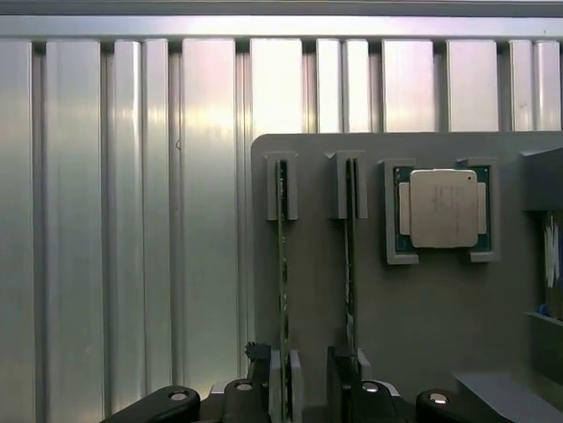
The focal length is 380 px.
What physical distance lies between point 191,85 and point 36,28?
3.80 inches

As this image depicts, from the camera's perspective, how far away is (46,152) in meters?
0.220

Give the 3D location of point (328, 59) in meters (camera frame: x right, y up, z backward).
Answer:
(0.028, 0.092, -0.228)

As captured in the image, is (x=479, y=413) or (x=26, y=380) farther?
(x=26, y=380)

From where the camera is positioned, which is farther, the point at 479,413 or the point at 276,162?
the point at 276,162

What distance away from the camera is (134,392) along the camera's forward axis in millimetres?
218

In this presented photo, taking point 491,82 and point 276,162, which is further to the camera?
point 491,82

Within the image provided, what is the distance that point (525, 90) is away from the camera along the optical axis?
232 mm

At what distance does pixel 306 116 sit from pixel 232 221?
0.253ft

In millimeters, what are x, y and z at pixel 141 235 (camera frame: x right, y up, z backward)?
(-82, -14, -221)

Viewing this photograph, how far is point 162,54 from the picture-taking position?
0.224 m

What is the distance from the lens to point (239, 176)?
0.224 meters

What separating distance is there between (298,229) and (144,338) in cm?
11.1

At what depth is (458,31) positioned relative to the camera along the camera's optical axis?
0.757 feet

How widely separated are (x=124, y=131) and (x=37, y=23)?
0.081m

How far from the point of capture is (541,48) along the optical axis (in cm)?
23.3

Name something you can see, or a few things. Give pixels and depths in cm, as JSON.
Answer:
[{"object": "silver square processor", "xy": [443, 207], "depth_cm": 20.6}, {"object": "ram", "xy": [283, 267], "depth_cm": 20.1}]

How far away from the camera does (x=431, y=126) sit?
22.8cm
